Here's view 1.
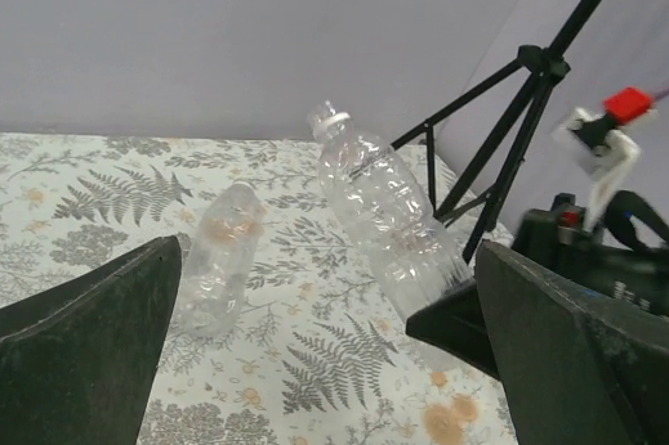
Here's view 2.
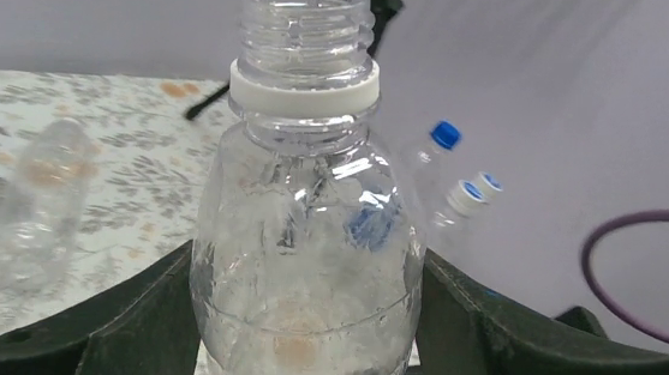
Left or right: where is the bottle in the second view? left
